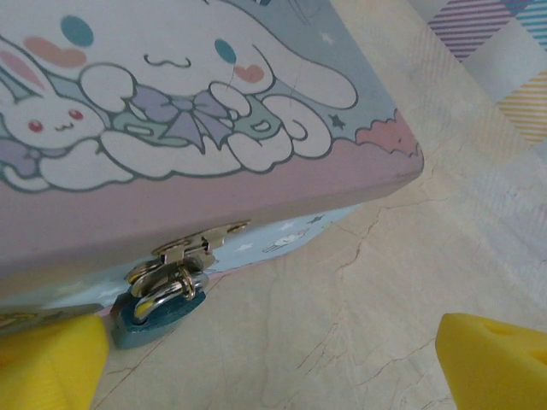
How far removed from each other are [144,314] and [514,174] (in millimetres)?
436

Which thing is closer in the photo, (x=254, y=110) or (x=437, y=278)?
(x=254, y=110)

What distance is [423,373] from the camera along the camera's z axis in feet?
0.552

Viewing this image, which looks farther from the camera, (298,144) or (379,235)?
(379,235)

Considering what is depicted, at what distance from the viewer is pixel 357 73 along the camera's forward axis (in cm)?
12.0

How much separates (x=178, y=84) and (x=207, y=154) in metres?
0.019

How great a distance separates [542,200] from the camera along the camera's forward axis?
15.21 inches

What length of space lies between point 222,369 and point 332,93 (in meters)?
0.103

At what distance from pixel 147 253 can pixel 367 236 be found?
0.153 m

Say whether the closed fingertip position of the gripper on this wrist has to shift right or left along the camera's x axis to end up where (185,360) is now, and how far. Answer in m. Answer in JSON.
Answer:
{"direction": "left", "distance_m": 0.030}

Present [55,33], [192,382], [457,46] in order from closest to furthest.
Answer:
[55,33]
[192,382]
[457,46]

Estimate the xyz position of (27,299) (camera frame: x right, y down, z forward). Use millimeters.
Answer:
(-48, 19, 66)

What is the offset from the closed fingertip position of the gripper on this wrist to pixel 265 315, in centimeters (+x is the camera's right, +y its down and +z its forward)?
(-0.2, 1.1, 4.7)

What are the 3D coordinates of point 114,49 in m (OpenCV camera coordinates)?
(-0.033, -0.033, 0.071)

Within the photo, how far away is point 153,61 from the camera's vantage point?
0.075m

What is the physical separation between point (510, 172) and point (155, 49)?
42.6 cm

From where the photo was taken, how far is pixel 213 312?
0.130 meters

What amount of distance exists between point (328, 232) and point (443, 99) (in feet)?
0.969

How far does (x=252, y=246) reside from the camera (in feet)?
0.367

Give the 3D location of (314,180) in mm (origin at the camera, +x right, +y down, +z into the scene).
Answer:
(12, -6, 86)

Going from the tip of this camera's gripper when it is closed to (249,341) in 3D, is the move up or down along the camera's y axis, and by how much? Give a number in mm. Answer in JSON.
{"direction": "down", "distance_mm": 18}

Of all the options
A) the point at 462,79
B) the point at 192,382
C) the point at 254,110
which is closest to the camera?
the point at 254,110

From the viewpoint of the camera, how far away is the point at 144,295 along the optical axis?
9.0 centimetres

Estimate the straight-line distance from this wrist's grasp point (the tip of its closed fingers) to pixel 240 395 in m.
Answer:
0.044

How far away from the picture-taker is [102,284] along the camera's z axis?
7.7 cm

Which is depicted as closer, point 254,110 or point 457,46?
point 254,110

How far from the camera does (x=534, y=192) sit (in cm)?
38.6
